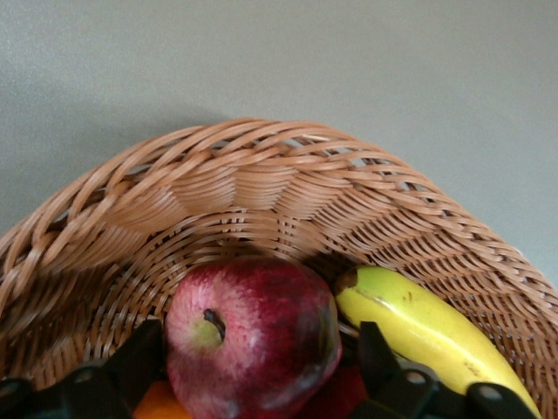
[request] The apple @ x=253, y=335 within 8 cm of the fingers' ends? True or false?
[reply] True
